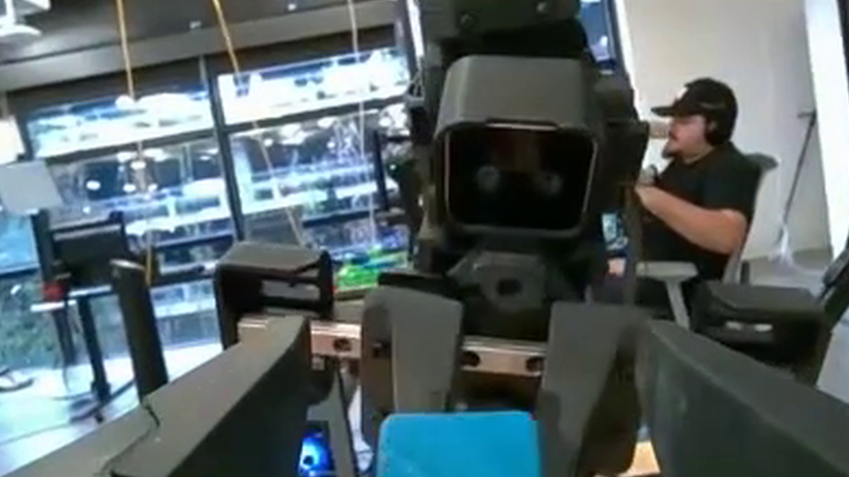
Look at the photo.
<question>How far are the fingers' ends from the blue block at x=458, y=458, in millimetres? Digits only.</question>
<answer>17</answer>
